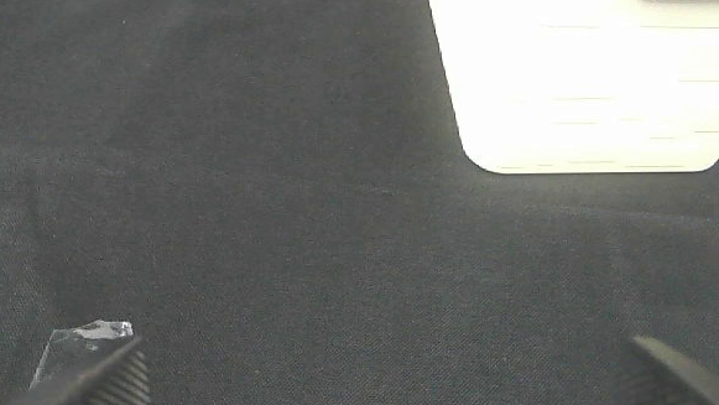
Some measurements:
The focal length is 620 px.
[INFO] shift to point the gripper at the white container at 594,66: 13 centimeters right, 3 centimeters up
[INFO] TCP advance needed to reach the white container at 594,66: 26 centimeters
